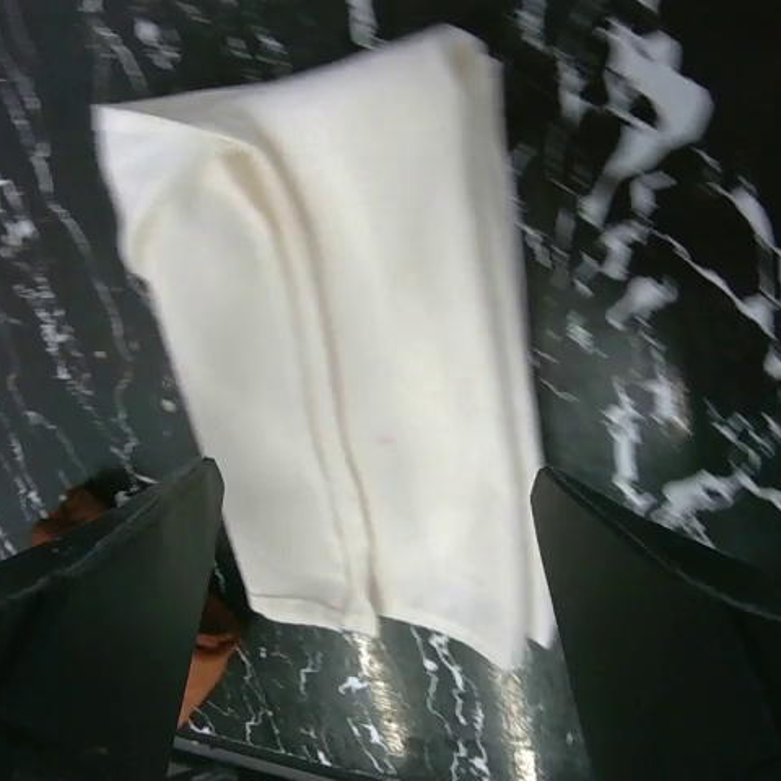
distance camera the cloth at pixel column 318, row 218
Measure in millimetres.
252
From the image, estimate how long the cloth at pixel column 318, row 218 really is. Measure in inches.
9.8
